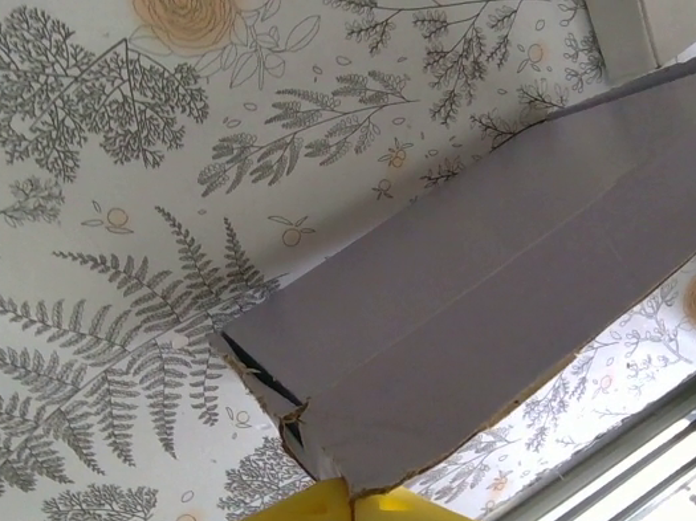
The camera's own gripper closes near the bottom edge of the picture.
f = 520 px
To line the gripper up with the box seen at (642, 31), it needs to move 14.3 cm to the right.
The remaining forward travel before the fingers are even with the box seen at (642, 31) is 21.8 cm.
